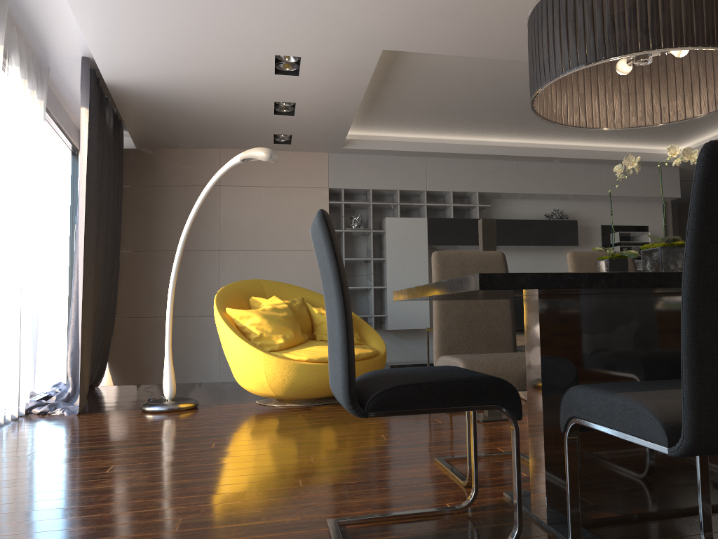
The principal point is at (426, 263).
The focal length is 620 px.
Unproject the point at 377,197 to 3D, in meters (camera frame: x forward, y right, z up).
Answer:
(7.41, -0.59, 0.79)

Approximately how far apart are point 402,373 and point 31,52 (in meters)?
4.42

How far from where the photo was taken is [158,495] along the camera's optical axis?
2.36 metres

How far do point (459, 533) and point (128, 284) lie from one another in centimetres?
565

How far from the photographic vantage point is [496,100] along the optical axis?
5901 millimetres

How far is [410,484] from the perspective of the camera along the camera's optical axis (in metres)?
2.43

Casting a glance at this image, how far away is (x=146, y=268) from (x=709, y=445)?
642 cm

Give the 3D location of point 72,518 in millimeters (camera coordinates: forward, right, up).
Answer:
(2102, -1208, -870)

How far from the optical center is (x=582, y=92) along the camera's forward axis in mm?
2144

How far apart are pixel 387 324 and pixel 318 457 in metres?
4.04

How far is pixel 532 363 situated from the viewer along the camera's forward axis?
2.00m

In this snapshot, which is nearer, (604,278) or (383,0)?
(604,278)

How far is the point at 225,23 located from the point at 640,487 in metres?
3.49

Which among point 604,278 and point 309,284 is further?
point 309,284

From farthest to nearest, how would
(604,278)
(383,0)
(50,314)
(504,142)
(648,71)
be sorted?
(504,142)
(50,314)
(383,0)
(648,71)
(604,278)

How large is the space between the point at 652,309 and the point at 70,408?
429 centimetres

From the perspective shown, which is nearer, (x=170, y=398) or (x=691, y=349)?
(x=691, y=349)

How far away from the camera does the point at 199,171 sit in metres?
6.63

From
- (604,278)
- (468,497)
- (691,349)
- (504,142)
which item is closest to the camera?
(691,349)

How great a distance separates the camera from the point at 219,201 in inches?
261

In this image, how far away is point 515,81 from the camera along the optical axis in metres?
5.43

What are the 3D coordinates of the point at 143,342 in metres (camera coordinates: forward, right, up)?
(6.44, -2.96, -0.83)

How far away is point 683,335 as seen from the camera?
1115mm
